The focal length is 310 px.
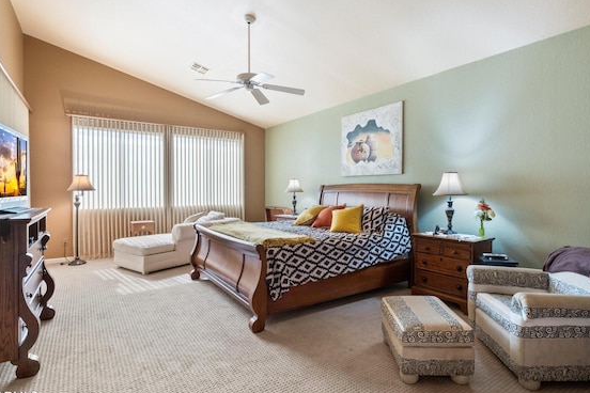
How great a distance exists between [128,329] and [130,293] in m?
1.14

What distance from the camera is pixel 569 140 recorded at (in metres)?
2.86

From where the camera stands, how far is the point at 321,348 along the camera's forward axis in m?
2.50

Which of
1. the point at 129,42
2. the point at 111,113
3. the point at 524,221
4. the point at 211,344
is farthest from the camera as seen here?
the point at 111,113

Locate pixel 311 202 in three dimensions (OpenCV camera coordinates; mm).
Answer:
(336, 111, 6185)

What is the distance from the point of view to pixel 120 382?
209 cm

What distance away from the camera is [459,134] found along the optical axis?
374 cm

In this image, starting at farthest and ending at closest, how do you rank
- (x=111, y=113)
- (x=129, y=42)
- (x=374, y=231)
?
(x=111, y=113) > (x=129, y=42) > (x=374, y=231)

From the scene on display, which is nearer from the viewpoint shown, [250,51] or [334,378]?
[334,378]

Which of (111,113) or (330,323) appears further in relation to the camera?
(111,113)

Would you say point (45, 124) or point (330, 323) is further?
point (45, 124)

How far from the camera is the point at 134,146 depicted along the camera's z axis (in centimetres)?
610

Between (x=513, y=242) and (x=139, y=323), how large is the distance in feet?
12.7

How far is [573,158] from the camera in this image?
283cm

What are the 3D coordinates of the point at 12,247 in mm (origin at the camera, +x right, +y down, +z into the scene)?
(-1883, 336, 2153)

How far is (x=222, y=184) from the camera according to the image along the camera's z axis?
717 cm

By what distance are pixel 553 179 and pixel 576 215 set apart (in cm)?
38

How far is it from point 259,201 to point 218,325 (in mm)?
4863

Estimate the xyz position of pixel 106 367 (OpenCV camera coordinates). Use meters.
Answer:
(-1.32, 1.20, 2.26)

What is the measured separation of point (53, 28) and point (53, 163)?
2174mm

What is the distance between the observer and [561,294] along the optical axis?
218 centimetres

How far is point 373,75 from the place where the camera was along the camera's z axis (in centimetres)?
434

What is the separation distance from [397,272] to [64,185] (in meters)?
5.69
